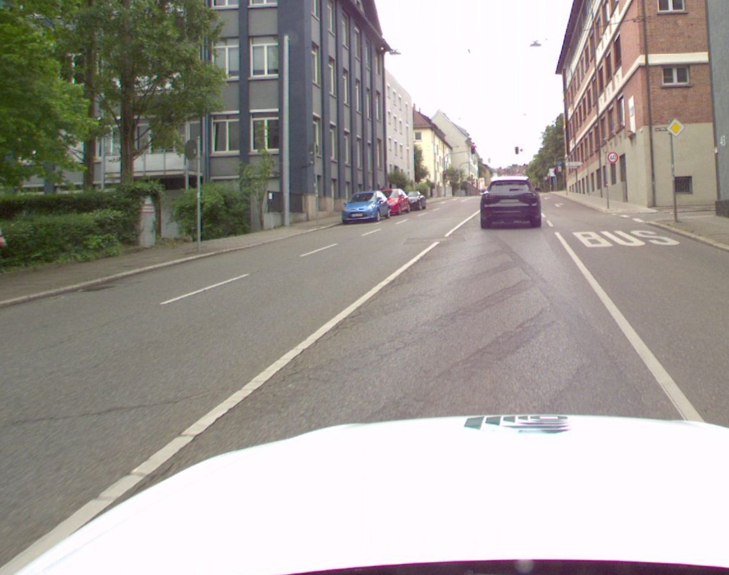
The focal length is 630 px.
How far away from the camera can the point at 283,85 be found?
1274 inches

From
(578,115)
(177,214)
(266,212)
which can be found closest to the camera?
(177,214)

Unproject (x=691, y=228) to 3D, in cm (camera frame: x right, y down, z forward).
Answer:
(837, -137, 1491)

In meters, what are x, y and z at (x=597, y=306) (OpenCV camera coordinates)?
(2.75, 0.25, 7.21)

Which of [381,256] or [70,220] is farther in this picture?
[70,220]

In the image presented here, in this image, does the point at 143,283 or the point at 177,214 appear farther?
the point at 177,214

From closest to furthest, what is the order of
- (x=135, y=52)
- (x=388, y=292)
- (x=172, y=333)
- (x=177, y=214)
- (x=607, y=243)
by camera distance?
(x=172, y=333)
(x=388, y=292)
(x=607, y=243)
(x=135, y=52)
(x=177, y=214)

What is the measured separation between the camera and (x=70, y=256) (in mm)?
16965

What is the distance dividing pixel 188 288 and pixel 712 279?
8.60m

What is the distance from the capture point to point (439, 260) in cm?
1248

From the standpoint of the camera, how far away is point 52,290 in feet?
43.3

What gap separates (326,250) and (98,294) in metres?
5.35

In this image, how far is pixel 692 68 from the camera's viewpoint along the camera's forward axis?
27.5 metres

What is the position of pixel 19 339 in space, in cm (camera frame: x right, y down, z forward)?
(-388, 50, 875)

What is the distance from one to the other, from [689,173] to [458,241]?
18.4m

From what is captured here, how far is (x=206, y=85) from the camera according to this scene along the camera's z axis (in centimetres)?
2108

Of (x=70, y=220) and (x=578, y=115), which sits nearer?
(x=70, y=220)

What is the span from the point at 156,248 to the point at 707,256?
15.1 m

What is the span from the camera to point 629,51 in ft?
101

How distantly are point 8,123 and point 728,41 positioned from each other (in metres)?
17.7

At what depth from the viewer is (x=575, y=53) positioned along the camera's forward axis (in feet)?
186

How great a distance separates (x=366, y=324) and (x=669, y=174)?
2636 cm

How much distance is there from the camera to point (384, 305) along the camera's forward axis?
8267 mm
